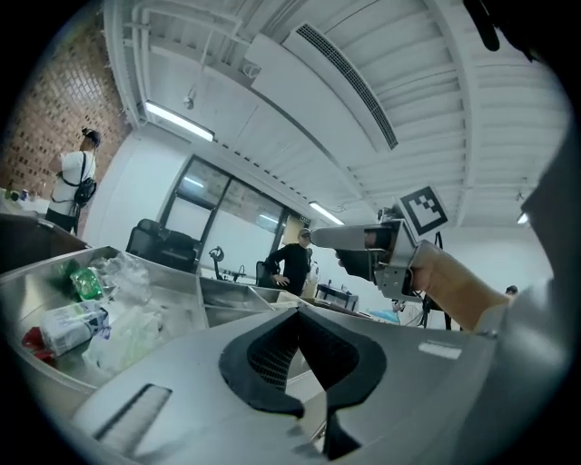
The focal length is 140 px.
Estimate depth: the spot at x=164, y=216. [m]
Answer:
2.036
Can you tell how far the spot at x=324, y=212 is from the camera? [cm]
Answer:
293.4
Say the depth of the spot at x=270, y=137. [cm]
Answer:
185.3
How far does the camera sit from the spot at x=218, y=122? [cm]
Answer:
168.4
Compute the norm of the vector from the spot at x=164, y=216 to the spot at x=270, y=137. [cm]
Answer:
239.2
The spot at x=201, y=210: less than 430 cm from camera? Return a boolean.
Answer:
True
